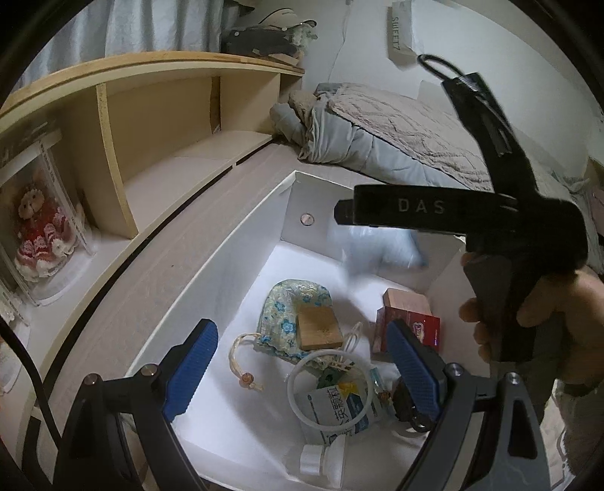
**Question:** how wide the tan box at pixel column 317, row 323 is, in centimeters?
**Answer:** 4.3

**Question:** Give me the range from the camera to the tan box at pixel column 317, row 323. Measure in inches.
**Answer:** 9.6

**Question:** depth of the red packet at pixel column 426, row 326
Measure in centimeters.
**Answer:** 24.5

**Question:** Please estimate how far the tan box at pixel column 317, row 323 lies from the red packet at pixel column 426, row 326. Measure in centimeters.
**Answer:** 13.7

